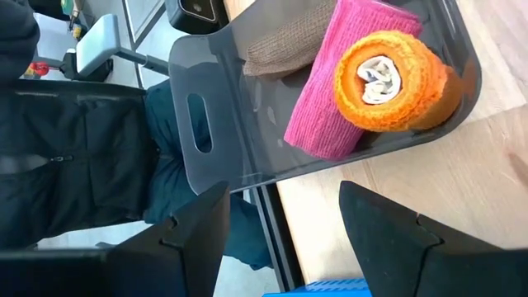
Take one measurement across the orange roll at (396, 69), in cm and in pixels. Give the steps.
Actual span ≈ 3.5 cm
Opposite edges: (394, 31), (400, 130)
Apparent span = √((400 - 394)² + (130 - 31)²) = 99 px
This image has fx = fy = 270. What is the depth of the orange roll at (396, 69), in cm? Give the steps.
Depth = focal length · actual span / apparent span = 270 · 3.5 / 99 = 9.5 cm
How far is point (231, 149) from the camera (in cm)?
25.6
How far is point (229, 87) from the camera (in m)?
0.27
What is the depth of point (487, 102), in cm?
15.7
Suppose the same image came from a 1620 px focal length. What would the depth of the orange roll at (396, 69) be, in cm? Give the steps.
Depth = focal length · actual span / apparent span = 1620 · 3.5 / 99 = 57.3 cm
